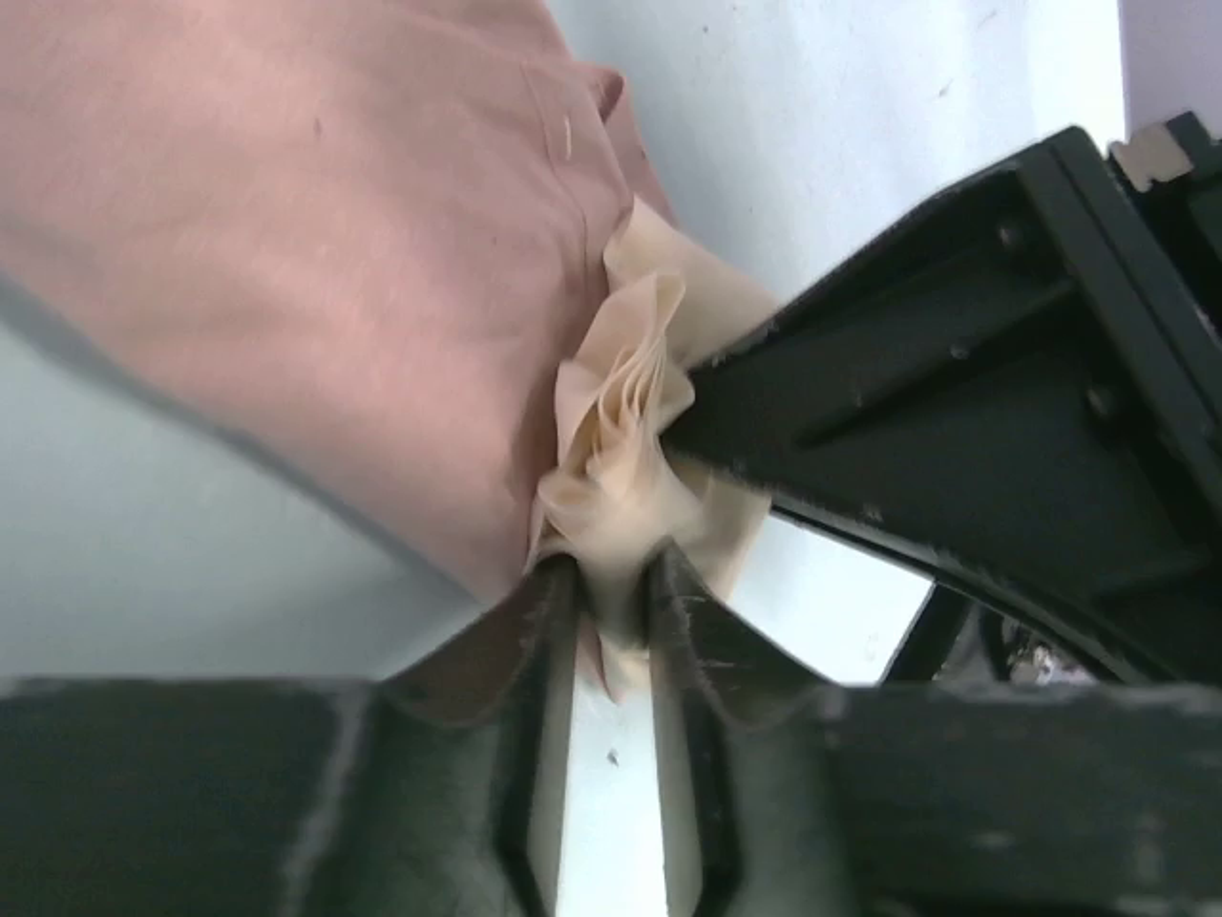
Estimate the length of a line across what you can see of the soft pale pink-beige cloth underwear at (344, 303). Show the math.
True size: about 12.6 cm
Edge pixels: (42, 303), (770, 303)
Apparent size = 770 - 42 = 728 px
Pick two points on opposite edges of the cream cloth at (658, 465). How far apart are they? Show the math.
True size: about 9.7 cm
Edge pixels: (620, 693), (696, 245)
Apparent size = sqrt((696 - 620)^2 + (693 - 245)^2) = 454 px
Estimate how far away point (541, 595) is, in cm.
10.9
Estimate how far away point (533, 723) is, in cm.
6.9
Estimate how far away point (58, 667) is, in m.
0.097
